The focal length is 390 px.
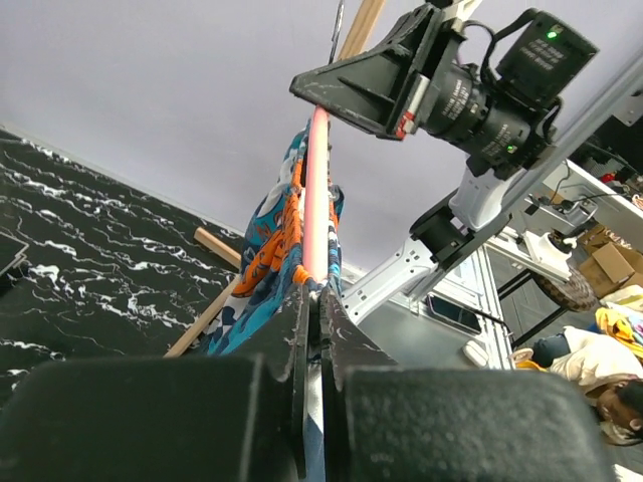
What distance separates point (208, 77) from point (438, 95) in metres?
0.52

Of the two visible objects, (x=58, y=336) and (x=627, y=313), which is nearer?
(x=58, y=336)

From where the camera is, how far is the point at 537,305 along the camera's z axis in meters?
2.48

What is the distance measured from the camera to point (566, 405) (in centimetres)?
3.2

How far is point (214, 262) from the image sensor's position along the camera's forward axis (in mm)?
772

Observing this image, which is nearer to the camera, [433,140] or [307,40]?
[307,40]

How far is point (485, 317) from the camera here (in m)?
1.02

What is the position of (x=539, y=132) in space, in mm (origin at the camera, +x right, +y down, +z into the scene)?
(197, -103, 354)

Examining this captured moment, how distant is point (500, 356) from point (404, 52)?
859 millimetres

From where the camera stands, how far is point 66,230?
0.68m

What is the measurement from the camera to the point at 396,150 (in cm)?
73.3

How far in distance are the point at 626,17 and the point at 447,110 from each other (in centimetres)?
45.5

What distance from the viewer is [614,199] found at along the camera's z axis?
80.3 centimetres

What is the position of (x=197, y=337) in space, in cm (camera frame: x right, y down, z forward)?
(-20.8, 15.4, 64.6)

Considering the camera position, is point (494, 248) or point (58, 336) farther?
point (494, 248)

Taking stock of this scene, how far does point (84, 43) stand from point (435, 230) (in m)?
0.69

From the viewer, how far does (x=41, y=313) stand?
0.57 meters
